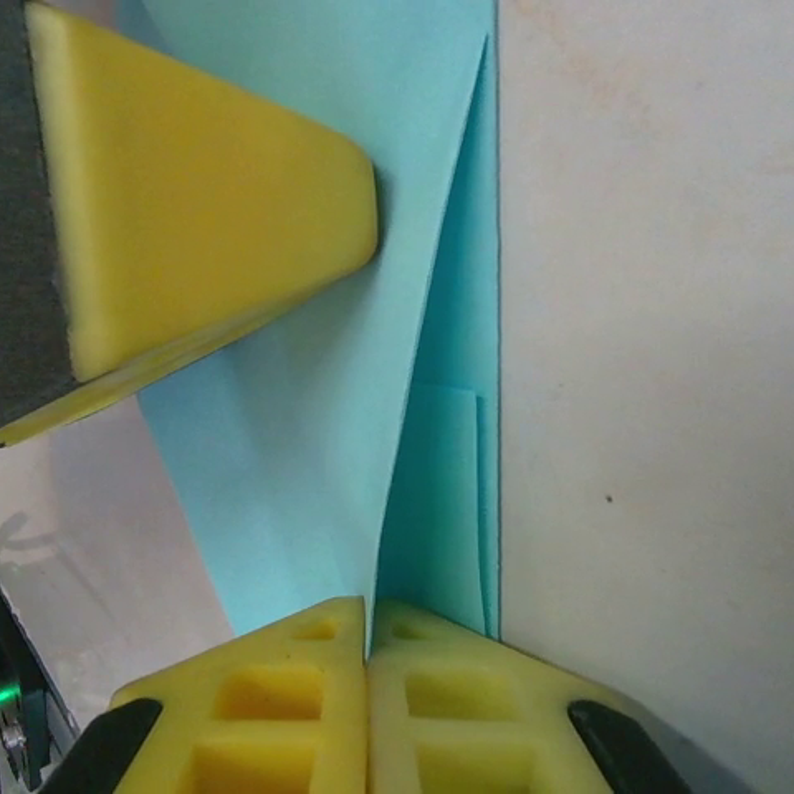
<question>Tell me whether the jaws would still fall short of the paper @ (x=278, y=430) once pushed 0.01 m along their axis. (yes/no)</question>
<answer>yes</answer>
<question>Quick one: is the paper @ (x=278, y=430) leftward of the tool tip? (yes/no)</question>
<answer>yes</answer>
<question>Relative to the claw's center line in the wrist camera, how far up or down is the paper @ (x=278, y=430)? Roughly is fine.</question>
<answer>up by 0.02 m</answer>
